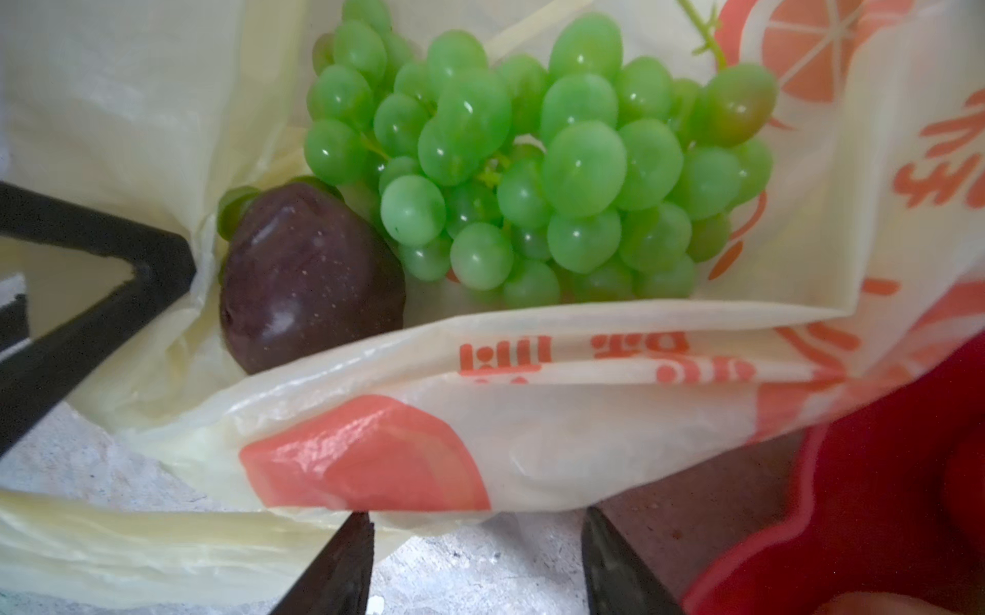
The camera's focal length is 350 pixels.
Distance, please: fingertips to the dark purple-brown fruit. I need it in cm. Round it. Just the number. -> 8
